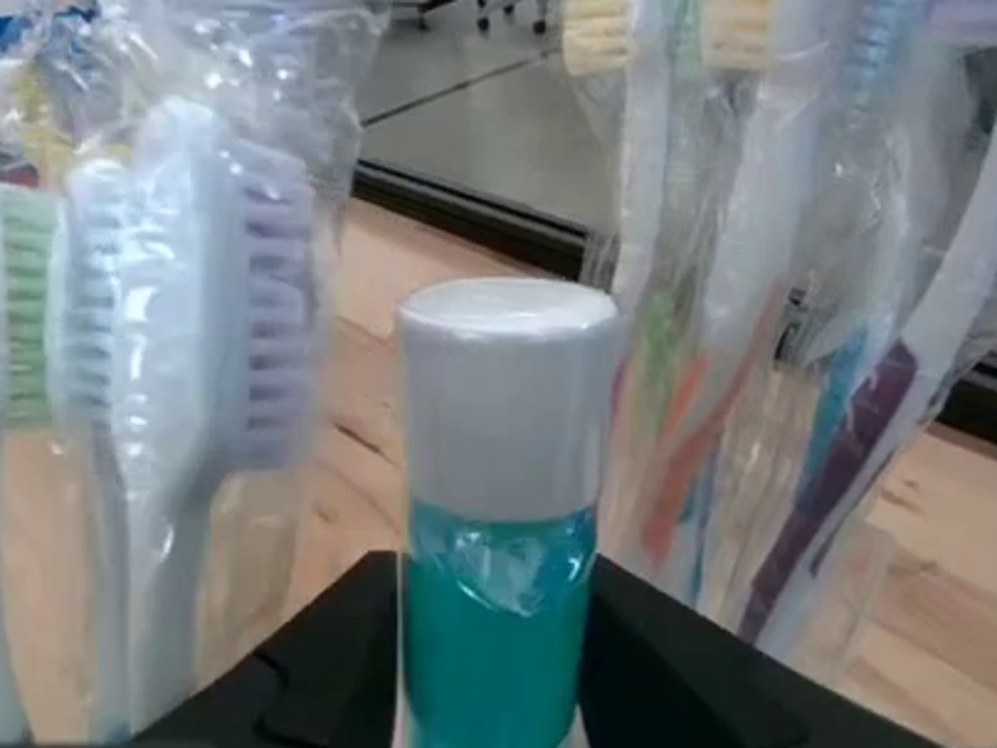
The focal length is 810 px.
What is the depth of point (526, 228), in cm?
41.4
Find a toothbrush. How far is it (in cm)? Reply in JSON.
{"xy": [897, 393], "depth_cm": 10.8}
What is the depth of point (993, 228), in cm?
9.3
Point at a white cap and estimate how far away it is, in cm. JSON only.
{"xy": [509, 336], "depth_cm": 7.4}
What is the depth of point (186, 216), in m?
0.080
